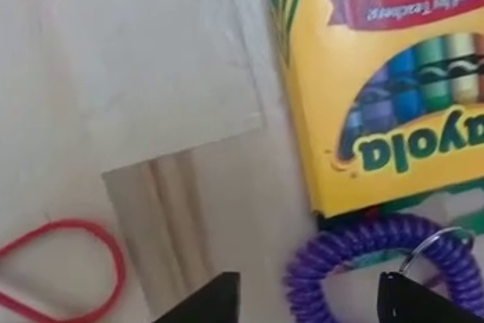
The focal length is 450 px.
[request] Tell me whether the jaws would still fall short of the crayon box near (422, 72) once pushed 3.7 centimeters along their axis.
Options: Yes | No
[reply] No
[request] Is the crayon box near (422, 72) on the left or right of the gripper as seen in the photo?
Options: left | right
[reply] right
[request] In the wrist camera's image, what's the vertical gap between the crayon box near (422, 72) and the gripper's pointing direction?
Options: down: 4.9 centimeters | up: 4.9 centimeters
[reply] up: 4.9 centimeters
